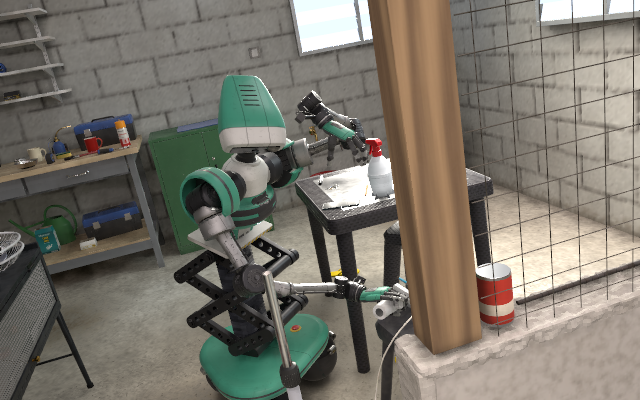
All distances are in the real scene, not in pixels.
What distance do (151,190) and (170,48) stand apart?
1.129m

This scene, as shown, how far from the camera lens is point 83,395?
245.9 cm

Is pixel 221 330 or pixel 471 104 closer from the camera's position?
pixel 221 330

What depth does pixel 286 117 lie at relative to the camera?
4401 mm

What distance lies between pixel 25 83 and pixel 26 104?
15.1cm

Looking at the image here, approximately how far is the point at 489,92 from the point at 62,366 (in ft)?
11.130

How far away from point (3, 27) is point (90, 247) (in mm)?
1662

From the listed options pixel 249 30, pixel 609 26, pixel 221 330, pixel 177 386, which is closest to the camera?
pixel 221 330

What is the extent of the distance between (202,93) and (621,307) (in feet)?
12.004

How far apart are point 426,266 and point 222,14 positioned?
3.652m

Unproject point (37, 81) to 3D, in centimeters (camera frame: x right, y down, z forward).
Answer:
(-206.5, -86.6, 383.3)

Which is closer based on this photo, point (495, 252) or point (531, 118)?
point (495, 252)

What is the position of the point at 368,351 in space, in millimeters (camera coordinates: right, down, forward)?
(221, 690, 2390)

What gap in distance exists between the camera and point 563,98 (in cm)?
326.7

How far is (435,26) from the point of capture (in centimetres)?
78.7

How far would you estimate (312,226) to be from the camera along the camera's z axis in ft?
9.068

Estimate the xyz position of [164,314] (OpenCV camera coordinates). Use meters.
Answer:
(-0.920, 0.677, 3.101)

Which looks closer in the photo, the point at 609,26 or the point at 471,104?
the point at 609,26

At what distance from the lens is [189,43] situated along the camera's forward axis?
159.44 inches

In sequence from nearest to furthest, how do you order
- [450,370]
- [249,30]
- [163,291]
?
[450,370] → [163,291] → [249,30]

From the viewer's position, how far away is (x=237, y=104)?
5.575ft

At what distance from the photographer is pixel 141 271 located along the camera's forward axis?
3817 millimetres

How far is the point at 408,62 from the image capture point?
0.790 m
